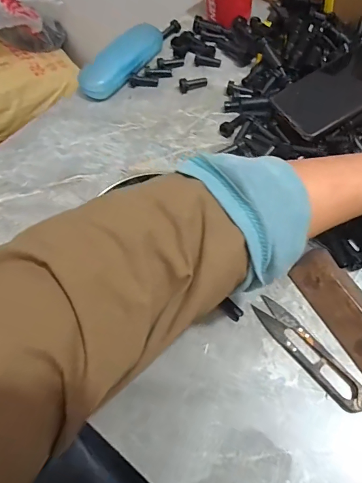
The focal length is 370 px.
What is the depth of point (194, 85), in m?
0.494
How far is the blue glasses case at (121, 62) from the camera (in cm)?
51.5
